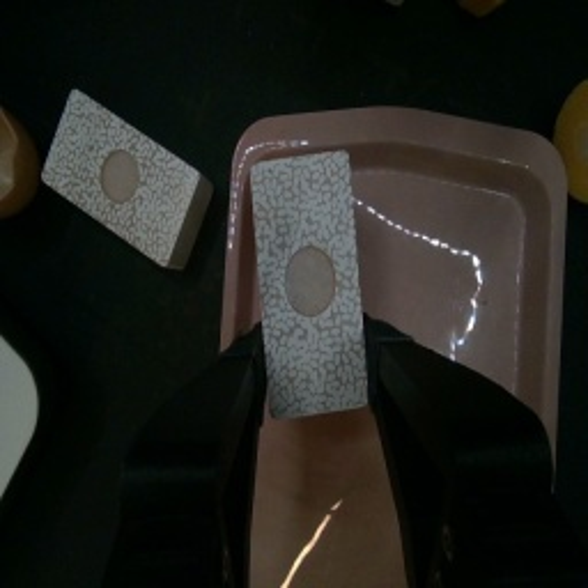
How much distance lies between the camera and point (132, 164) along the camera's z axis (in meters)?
0.161

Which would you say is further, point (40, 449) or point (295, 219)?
point (40, 449)

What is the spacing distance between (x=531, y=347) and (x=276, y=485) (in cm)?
12.5

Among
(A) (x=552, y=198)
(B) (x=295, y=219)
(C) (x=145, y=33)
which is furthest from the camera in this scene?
(C) (x=145, y=33)

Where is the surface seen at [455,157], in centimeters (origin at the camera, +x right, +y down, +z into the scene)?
(7.0, -4.5, 15.8)

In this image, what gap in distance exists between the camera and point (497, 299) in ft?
0.534

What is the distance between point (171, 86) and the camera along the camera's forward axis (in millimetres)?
180

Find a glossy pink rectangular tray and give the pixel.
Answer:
(492,253)

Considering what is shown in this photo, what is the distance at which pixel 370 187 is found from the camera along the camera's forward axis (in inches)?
6.66

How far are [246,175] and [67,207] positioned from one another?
9.9 cm

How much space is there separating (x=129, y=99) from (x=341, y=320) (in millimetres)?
142

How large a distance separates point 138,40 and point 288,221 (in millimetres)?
126

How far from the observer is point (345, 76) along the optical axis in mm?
171

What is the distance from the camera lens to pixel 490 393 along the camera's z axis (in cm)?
8.3

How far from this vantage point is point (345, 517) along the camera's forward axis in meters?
0.168

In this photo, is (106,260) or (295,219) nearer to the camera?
(295,219)

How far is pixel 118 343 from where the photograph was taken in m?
0.182

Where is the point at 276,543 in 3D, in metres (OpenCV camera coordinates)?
(-0.009, 0.090, 0.171)
